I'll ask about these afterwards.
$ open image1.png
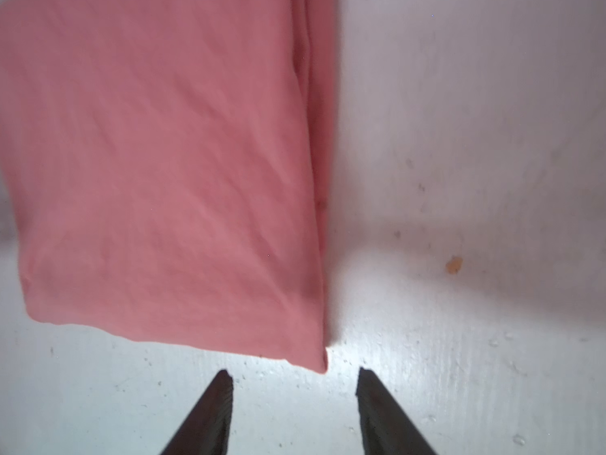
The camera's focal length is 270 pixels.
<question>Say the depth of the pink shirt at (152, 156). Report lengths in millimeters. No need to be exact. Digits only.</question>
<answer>148</answer>
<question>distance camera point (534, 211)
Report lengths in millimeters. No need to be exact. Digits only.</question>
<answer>112</answer>
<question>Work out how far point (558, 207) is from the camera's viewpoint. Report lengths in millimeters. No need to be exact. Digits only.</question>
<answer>109</answer>
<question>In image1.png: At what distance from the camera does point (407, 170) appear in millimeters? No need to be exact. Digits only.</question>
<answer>127</answer>
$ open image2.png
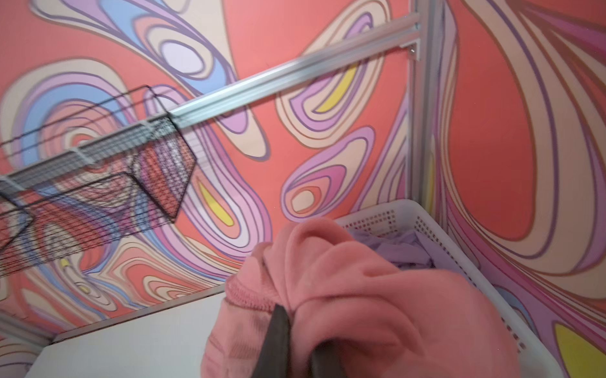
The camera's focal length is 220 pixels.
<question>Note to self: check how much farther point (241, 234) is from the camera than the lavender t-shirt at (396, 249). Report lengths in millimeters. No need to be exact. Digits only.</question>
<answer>97</answer>
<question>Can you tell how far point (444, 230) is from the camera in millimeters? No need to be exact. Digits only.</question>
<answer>484</answer>
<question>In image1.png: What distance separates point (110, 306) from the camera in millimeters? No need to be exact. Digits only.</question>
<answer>194</answer>
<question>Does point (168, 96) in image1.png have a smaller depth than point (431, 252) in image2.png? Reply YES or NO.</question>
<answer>YES</answer>
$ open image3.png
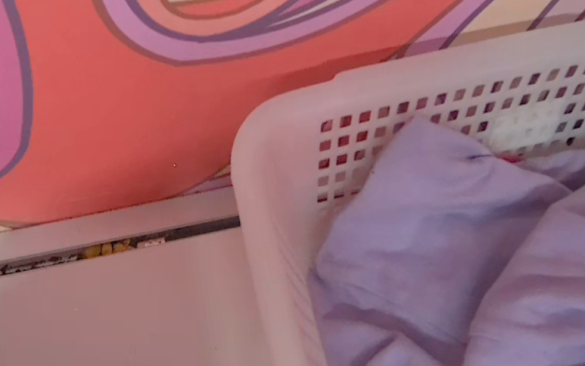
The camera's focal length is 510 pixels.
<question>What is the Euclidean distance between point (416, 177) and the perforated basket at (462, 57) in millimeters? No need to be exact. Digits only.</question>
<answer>63</answer>
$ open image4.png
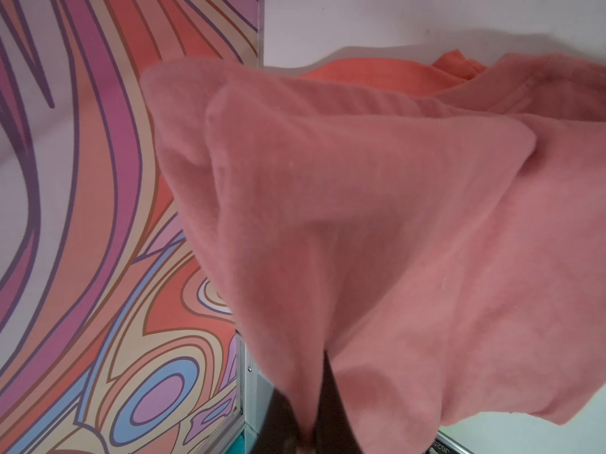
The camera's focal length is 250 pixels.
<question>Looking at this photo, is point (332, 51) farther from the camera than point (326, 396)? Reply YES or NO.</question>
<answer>YES</answer>
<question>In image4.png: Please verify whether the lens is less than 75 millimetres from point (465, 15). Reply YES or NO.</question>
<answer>NO</answer>
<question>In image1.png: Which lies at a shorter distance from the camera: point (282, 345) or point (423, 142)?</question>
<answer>point (423, 142)</answer>
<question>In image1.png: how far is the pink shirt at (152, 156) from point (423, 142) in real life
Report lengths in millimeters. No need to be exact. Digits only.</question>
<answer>139</answer>
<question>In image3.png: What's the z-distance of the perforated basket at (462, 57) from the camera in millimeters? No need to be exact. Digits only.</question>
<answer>271</answer>
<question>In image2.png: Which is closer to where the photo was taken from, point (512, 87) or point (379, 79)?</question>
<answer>point (512, 87)</answer>
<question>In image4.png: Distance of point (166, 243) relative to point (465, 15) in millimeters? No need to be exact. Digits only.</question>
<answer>345</answer>
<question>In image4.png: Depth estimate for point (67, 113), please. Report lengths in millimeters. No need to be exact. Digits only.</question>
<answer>205</answer>
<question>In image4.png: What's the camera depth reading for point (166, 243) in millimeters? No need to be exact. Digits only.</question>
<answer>308</answer>
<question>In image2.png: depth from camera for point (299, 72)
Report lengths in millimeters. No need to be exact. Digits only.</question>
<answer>346</answer>
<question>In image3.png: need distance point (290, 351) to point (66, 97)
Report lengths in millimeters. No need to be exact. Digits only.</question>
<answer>162</answer>
